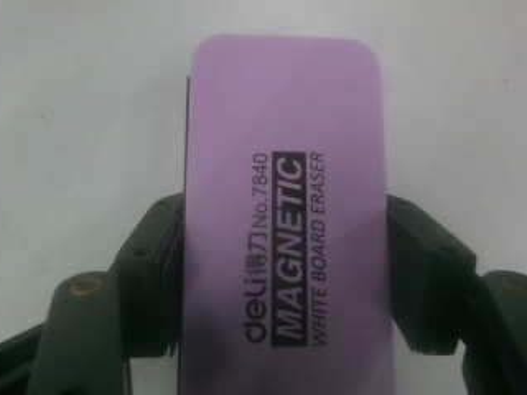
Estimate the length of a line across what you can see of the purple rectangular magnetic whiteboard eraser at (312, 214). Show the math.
Real span ≈ 4.2 cm
Endpoints: (186, 214), (384, 214)
Span in pixels = 384 − 186 = 198 px
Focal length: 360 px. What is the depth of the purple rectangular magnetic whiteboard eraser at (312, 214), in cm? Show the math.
Depth = focal length × real span / span in pixels = 360 × 4.2 / 198 = 7.6 cm
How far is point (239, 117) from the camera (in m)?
0.079
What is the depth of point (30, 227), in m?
0.110
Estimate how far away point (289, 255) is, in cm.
7.4
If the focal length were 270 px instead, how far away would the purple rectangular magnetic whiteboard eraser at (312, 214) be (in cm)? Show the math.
Depth = focal length × real span / span in pixels = 270 × 4.2 / 198 = 5.7 cm
